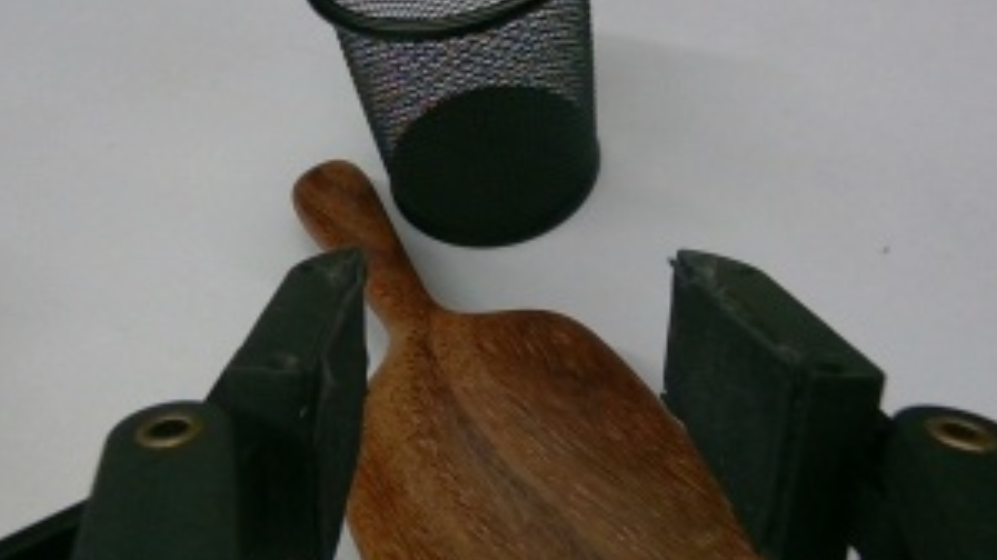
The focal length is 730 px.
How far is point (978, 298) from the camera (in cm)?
21.9
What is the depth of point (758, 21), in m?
0.312
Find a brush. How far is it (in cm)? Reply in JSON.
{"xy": [535, 475], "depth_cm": 16.3}
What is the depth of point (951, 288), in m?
0.222
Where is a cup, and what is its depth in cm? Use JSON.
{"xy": [468, 45], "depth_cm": 19.5}
